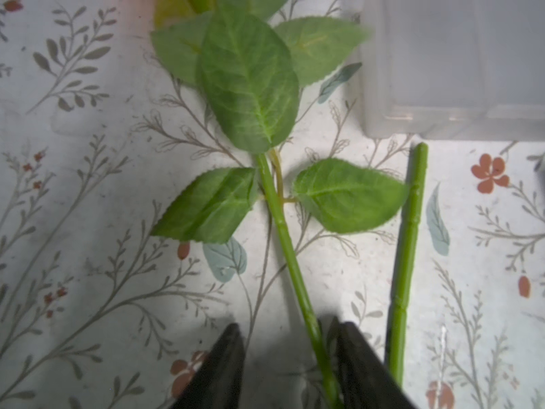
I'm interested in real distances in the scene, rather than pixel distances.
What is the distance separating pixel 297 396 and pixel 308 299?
35mm

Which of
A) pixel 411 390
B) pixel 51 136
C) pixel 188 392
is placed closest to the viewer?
pixel 188 392

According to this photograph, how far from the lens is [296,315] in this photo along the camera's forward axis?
0.098 metres

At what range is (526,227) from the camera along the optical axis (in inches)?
3.87

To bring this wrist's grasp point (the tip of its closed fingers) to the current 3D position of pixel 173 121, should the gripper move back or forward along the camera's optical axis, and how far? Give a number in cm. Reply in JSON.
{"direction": "forward", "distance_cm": 2.2}

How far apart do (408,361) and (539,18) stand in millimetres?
148

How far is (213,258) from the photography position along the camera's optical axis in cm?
10.4

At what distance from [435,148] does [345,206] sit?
0.059 meters

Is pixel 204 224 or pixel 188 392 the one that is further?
pixel 204 224

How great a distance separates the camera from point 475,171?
4.11 inches

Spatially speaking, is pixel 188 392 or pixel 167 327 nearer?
pixel 188 392

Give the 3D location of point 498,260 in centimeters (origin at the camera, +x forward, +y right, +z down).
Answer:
(9.7, 10.3, 2.4)

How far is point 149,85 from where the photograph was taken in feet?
0.397

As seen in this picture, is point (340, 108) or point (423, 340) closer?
point (423, 340)

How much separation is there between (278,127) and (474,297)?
0.110m

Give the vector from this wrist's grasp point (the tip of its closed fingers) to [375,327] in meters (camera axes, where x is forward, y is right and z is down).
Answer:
(0.000, 0.038, -0.001)

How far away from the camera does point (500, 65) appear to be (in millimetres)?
88

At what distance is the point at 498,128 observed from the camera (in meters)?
0.095

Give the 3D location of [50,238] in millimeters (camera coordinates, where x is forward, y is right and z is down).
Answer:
(109, -98, 14)

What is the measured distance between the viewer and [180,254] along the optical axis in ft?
0.346

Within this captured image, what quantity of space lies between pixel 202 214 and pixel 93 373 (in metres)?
0.075

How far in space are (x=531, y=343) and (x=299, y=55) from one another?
0.153 m

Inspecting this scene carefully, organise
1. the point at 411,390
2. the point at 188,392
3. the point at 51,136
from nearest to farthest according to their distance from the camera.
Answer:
the point at 188,392 < the point at 411,390 < the point at 51,136

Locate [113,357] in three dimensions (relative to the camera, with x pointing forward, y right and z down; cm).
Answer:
(9.9, -6.5, 5.9)

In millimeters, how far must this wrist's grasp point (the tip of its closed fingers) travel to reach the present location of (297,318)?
7

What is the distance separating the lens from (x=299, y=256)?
0.337 ft

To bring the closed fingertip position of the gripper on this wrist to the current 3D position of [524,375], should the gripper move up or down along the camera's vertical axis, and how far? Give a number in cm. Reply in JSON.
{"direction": "down", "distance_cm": 1.7}
